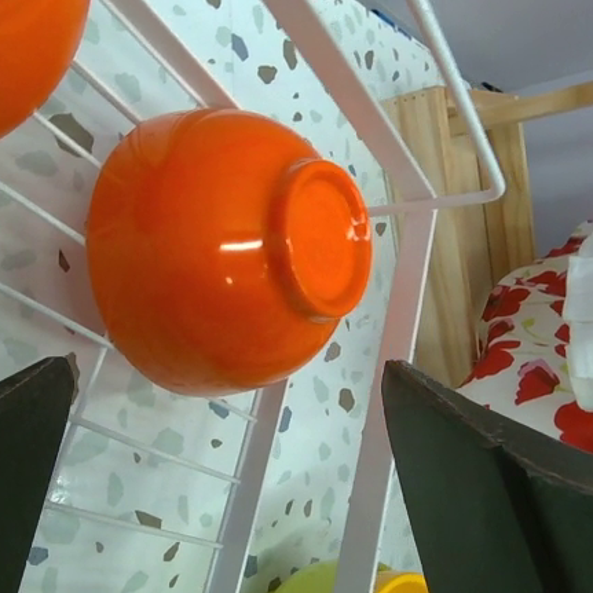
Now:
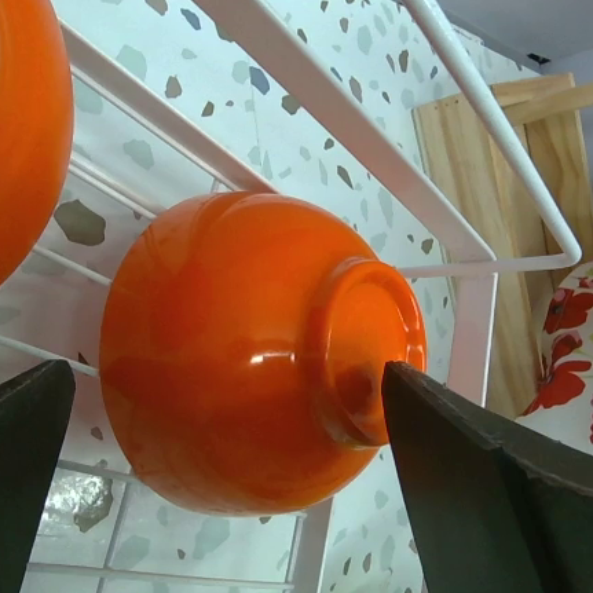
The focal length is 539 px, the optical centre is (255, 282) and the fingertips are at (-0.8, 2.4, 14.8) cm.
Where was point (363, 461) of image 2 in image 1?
[319, 337]
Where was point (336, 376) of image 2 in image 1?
[294, 257]
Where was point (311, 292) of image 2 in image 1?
[271, 185]
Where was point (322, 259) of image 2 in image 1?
[280, 159]
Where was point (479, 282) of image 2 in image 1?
[420, 219]
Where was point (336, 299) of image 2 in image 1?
[293, 192]
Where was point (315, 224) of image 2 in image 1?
[274, 133]
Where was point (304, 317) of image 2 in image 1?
[266, 206]
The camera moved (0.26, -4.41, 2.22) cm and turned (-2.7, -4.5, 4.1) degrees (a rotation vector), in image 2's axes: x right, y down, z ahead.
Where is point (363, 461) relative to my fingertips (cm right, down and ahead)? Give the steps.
Same point in image 1: (319, 337)
Lens distortion: small
Corrected for the turn = (319, 337) rotated by (2.7, 4.5, -4.1) degrees = (365, 306)
Disparity in y = 306 − 461 = -155 px
Pixels from centre = 306 − 282 = 24 px
Depth = (focal length × move down − pixels from centre × move ahead) ÷ disparity = (539 × (-4.41) − 24 × 2.22) ÷ (-155) = (-2376.99 − 53.28) ÷ (-155) = -2430.27 ÷ (-155) = 15.7 cm
Right of the camera = (x − centre x) × depth ÷ focal length = (363 − 255) × 15.7 ÷ 539 = 3.1 cm
Down from the camera = (y − centre y) × depth ÷ focal length = (461 − 282) × 15.7 ÷ 539 = 5.2 cm
From the fingertips = (right, down, depth) − fingertips = (3.1, 5.2, 15.7) − (-0.8, 2.4, 14.8) = (3.9, 2.8, 0.9) cm
Would closing now pinch that exact spot? no
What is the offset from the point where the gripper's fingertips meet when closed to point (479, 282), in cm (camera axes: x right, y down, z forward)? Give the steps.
Same point in image 1: (420, 219)
Lens distortion: small
Corrected for the turn = (420, 219) rotated by (2.7, 4.5, -4.1) degrees = (463, 177)
Disparity in y = 177 − 282 = -105 px
Pixels from centre = 177 − 282 = -105 px
Depth = (focal length × move down − pixels from centre × move ahead) ÷ disparity = (539 × (-4.41) − (-105) × 2.22) ÷ (-105) = (-2376.99 − (-233.1)) ÷ (-105) = -2143.89 ÷ (-105) = 20.4 cm
Right of the camera = (x − centre x) × depth ÷ focal length = (479 − 255) × 20.4 ÷ 539 = 8.5 cm
Down from the camera = (y − centre y) × depth ÷ focal length = (282 − 282) × 20.4 ÷ 539 = 0.0 cm
From the fingertips = (right, down, depth) − fingertips = (8.5, 0.0, 20.4) − (-0.8, 2.4, 14.8) = (9.3, -2.4, 5.6) cm
Would closing now pinch that exact spot? no
